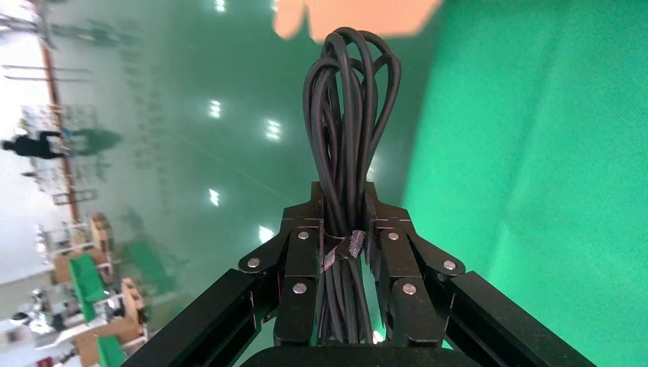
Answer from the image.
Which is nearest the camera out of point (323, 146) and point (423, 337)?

point (423, 337)

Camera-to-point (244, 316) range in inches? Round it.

4 inches

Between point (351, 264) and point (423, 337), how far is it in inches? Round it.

3 inches

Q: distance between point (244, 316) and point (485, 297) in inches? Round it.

3 inches

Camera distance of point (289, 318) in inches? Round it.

3 inches

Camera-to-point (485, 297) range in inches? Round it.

4 inches

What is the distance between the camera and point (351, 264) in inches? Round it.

6 inches

